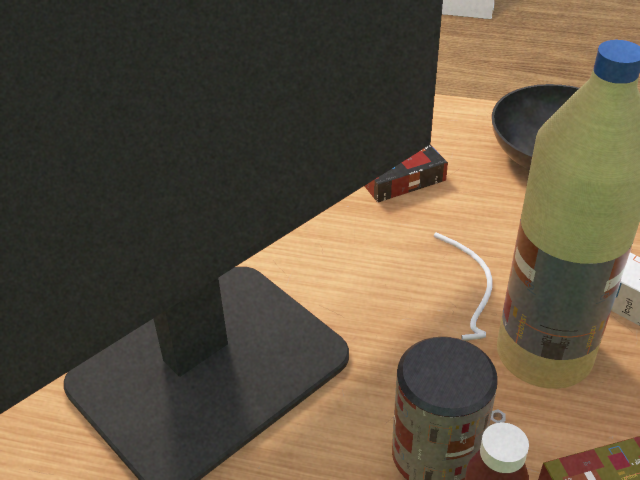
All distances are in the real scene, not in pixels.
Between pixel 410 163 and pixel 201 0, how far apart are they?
1.440 ft

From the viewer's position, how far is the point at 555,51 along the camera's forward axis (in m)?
2.430

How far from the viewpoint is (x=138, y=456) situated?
2.241 feet

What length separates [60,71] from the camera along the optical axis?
49.1cm

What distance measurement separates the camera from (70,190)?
54.0 centimetres

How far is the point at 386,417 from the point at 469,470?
0.511ft

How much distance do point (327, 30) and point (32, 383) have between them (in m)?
0.340

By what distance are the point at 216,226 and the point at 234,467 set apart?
20.0 centimetres

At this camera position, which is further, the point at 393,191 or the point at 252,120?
the point at 393,191

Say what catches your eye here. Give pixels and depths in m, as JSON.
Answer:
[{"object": "bottle", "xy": [575, 226], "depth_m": 0.610}]

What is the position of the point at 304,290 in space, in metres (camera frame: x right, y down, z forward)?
(-0.015, 0.050, 0.830)

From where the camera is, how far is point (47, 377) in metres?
0.612

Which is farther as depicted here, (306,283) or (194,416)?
(306,283)

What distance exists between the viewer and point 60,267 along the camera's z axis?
0.567 m

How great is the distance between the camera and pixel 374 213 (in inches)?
35.95

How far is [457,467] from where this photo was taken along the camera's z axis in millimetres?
639

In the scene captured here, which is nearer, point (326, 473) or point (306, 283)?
point (326, 473)

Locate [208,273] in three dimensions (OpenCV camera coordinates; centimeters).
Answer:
(-9.1, 2.7, 68.1)
